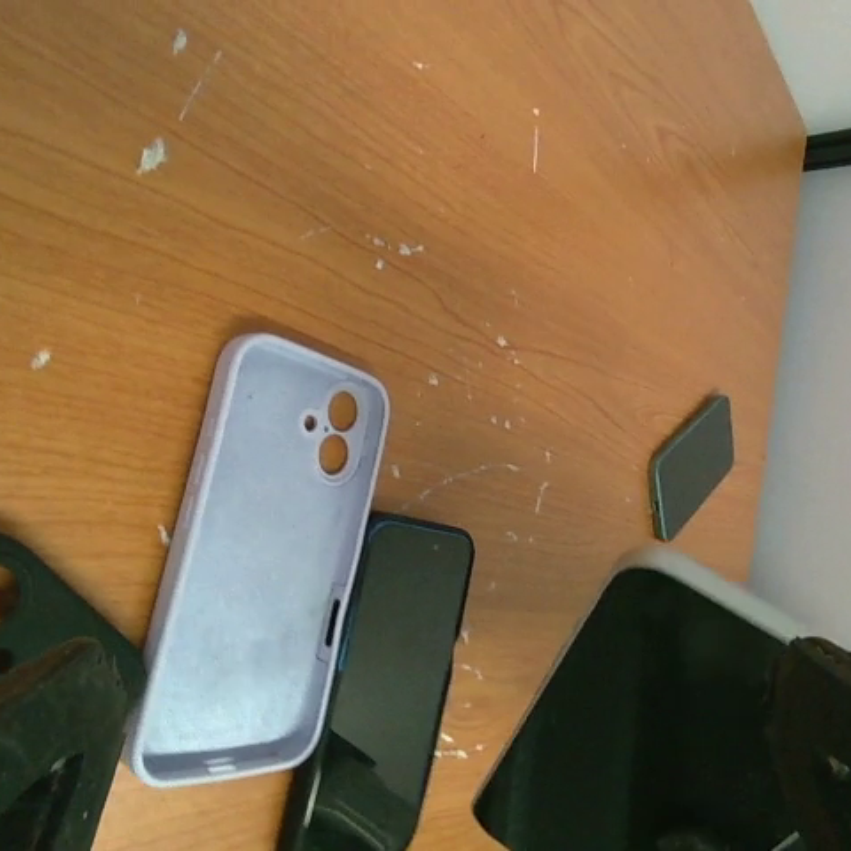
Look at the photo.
If every pixel's y were replaced by height minus y, which side would the white phone case located at (242, 642) land on, left or right?
Answer: left
If this photo were mirrored left to right, would the white phone case located at (242, 642) end up on the right half?
Answer: yes
